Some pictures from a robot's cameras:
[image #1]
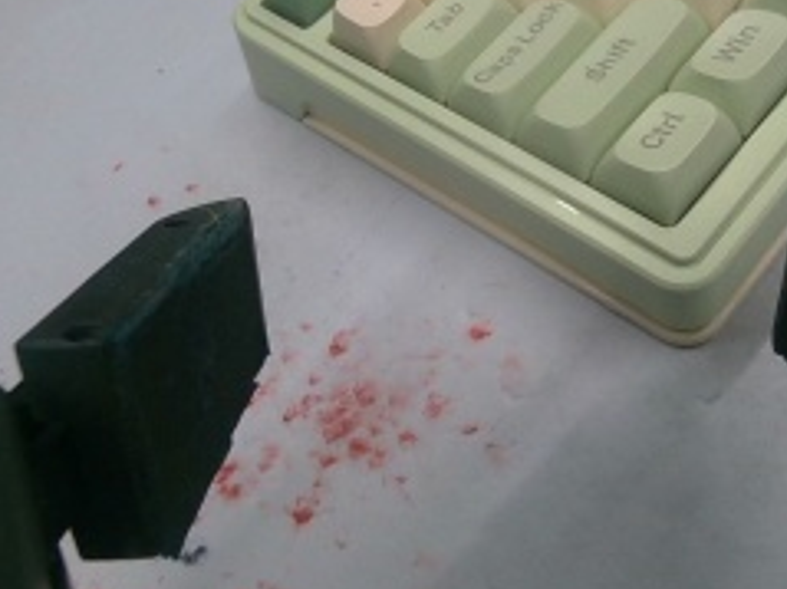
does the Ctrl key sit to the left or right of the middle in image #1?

right

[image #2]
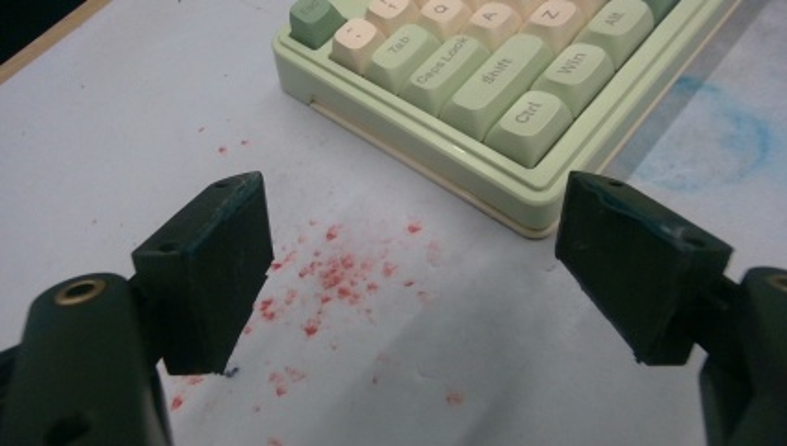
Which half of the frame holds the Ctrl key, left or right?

right

